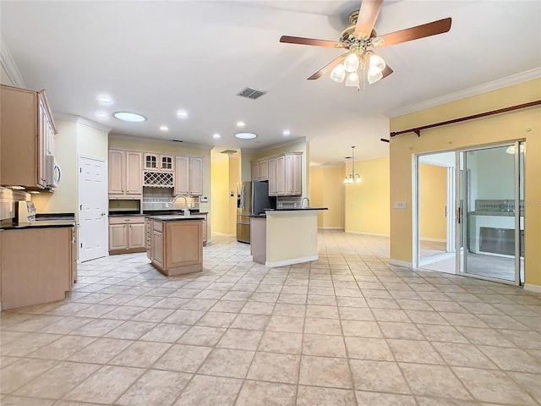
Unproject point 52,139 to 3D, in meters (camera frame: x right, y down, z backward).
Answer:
(-3.21, -0.94, -3.94)

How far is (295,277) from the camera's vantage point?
157 inches

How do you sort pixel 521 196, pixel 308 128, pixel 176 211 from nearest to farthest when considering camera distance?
pixel 521 196, pixel 308 128, pixel 176 211

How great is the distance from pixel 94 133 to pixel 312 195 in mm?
8569

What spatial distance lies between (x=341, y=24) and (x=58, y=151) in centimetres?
510

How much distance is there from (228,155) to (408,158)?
6019 mm

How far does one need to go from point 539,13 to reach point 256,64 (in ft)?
8.51

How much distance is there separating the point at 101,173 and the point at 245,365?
5250mm

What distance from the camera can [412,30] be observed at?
6.27 ft

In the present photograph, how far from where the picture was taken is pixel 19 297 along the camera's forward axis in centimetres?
285

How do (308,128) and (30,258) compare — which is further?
(308,128)

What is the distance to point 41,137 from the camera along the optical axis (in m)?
2.99

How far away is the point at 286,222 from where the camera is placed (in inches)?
190

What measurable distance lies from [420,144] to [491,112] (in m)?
0.99

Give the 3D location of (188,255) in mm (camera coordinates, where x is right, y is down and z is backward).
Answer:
(-1281, 817, -4191)

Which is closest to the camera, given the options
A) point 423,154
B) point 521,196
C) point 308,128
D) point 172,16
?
point 172,16

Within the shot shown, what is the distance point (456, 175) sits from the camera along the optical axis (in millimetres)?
4133

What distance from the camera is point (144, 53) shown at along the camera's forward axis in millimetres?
2865

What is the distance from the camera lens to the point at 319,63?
305 centimetres

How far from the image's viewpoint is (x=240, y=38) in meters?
2.61

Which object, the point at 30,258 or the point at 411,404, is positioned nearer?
the point at 411,404

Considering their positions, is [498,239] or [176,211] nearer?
[498,239]

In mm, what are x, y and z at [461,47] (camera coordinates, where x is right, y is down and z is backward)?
(1980, -1611, -2771)
